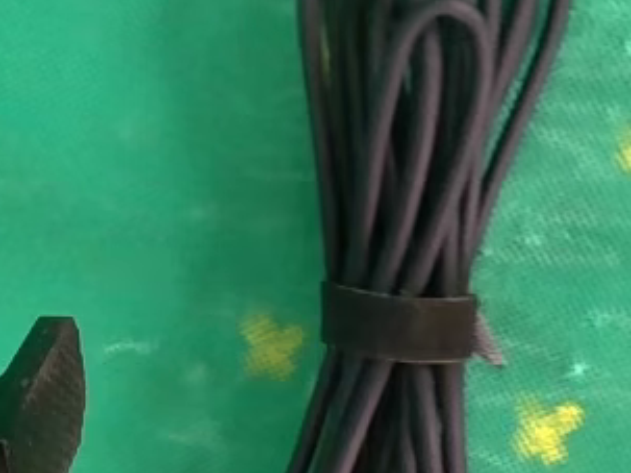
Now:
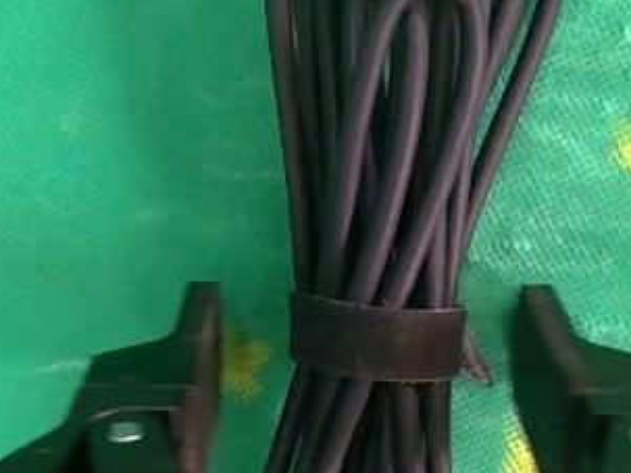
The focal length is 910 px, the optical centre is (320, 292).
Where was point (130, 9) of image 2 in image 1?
[179, 30]
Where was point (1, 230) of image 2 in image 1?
[65, 226]
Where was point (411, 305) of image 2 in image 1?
[426, 294]
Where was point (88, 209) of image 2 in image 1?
[142, 208]
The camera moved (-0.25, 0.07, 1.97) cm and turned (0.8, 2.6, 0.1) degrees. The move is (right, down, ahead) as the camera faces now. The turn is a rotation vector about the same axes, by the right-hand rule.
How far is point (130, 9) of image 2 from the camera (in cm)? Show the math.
In image 1: (179, 30)
Lens distortion: small
Without the rotation = (179, 30) rotated by (-0.8, -2.6, -0.1) degrees = (137, 42)
Parallax in y = 42 − 9 = 33 px
Pixels from centre = 42 − 292 = -250 px
Depth = (focal length × move down − pixels from centre × move ahead) / parallax = (910 × 0.07 − (-250) × 1.97) / 33 = (63.7 − (-492.5)) / 33 = 556.2 / 33 = 16.9 cm
